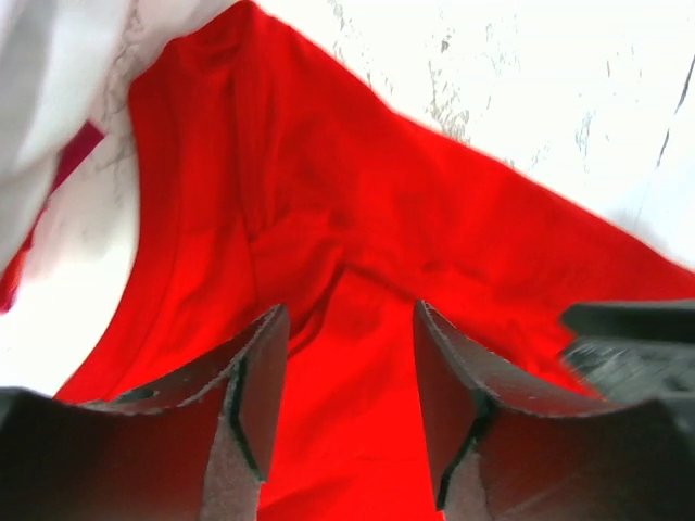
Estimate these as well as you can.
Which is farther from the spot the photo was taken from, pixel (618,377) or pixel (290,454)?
pixel (290,454)
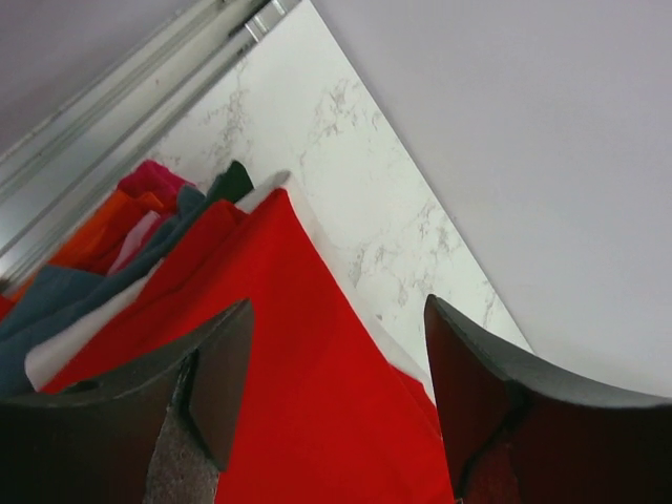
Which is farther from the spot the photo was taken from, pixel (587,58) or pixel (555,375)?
pixel (587,58)
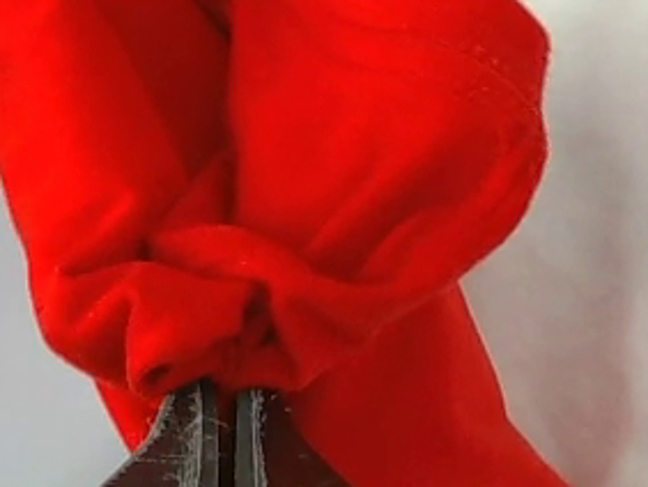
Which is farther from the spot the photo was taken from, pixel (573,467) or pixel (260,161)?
pixel (573,467)
